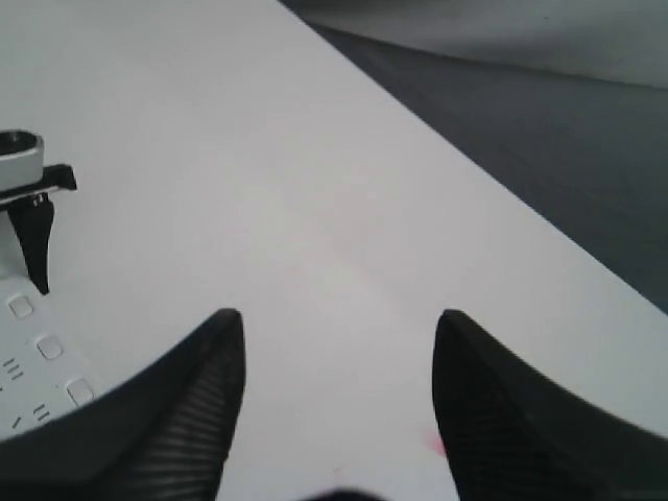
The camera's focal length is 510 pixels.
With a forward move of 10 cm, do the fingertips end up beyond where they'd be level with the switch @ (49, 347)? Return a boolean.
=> False
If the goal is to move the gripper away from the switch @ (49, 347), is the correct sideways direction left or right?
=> Right.
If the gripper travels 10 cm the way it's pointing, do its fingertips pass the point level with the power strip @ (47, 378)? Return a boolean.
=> False
